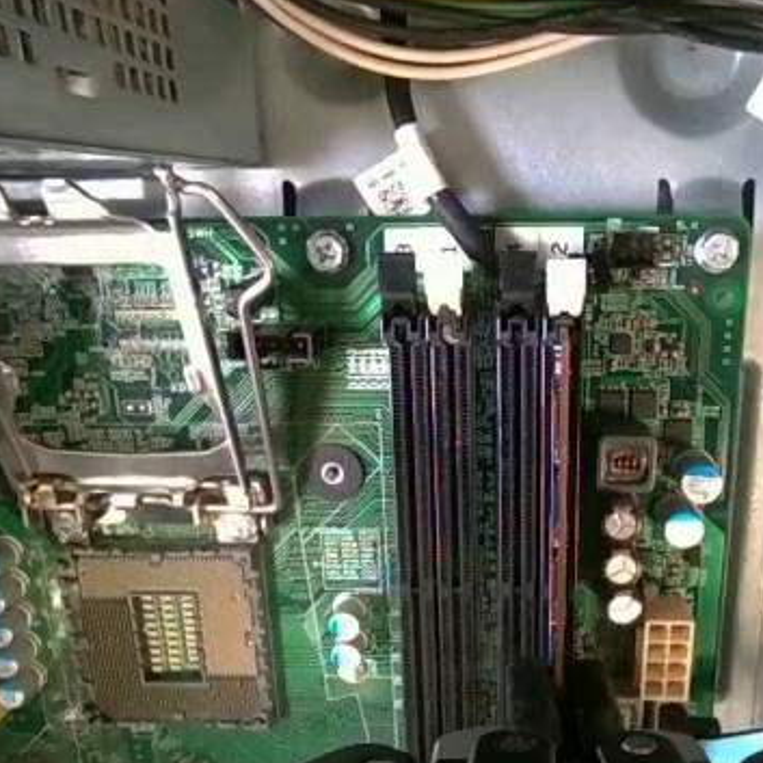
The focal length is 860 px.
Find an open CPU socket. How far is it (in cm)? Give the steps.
Location: (163, 632)
Edge pixels: (77, 639), (261, 636)
Size in the image = √((261 - 77)² + (639 - 636)²) = 184 px
Real size ≈ 3.9 cm
Depth = focal length × real size / size in the image = 860 × 3.9 / 184 = 18.2 cm
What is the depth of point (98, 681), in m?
0.184
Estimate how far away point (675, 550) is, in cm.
17.5
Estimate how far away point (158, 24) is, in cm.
11.6
